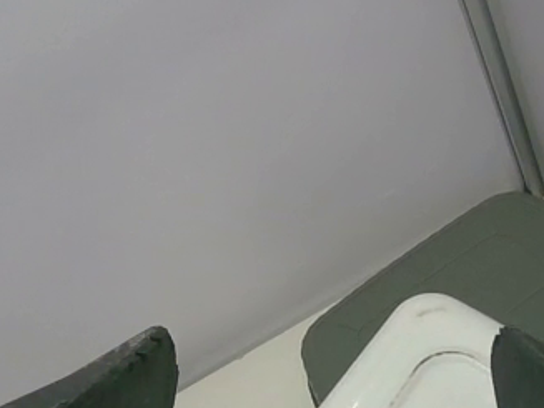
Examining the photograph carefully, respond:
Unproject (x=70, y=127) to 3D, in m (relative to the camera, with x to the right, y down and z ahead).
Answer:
(-0.202, -0.076, 0.688)

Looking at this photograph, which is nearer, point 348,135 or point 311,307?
point 348,135

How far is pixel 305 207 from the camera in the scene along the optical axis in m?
0.775

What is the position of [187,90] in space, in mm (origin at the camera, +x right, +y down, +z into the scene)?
(-85, -114, 689)

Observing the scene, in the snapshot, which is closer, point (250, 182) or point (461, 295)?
point (461, 295)

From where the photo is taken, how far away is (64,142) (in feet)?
2.277

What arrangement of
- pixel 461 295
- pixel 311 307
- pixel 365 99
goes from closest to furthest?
pixel 461 295, pixel 365 99, pixel 311 307

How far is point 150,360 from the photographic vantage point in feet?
0.427

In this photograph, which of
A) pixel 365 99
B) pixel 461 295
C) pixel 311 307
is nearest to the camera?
pixel 461 295

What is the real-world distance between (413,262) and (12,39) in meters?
0.456

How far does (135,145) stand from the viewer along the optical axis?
70.8cm

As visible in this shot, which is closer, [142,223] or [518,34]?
[518,34]

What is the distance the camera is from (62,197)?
2.362 ft

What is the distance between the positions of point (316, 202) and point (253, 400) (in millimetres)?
246

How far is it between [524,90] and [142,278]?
49.0 cm

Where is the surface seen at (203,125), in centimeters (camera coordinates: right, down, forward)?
(-7.1, -8.2, 71.0)

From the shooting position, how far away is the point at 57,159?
2.300 ft

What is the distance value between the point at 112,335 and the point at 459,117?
0.497 meters

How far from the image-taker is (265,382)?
2.525ft

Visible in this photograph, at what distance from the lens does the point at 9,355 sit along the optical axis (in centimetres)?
80.1

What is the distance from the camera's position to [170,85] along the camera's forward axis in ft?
2.247

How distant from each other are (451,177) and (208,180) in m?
0.295

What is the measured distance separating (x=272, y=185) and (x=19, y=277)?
11.91 inches
